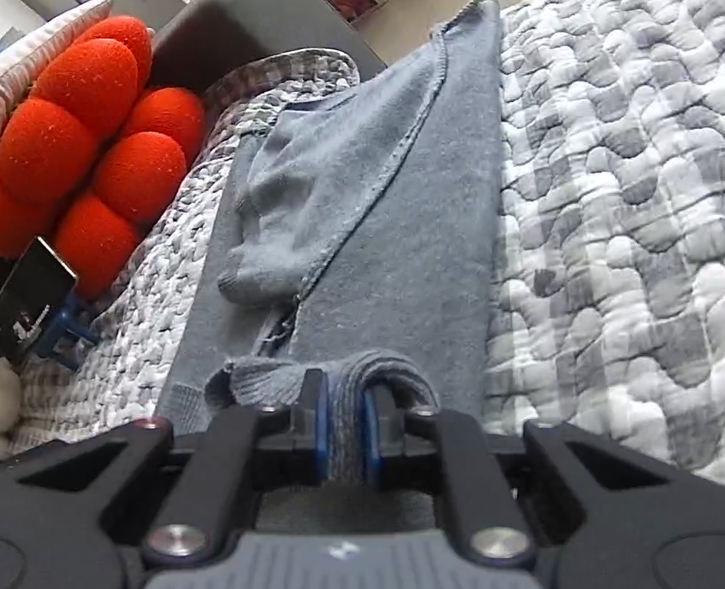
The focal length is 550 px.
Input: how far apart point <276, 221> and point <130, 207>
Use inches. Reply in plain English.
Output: Straight line: 13.0 in.
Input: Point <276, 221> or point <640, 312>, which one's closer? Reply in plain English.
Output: Going with point <640, 312>.
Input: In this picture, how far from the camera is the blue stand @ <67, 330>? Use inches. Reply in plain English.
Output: About 21.7 in.
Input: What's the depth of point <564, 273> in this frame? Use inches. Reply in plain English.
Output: It's roughly 7.6 in from the lens.
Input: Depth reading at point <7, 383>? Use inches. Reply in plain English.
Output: Its depth is about 25.6 in.
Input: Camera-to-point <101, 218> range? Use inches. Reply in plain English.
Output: About 22.8 in from the camera.
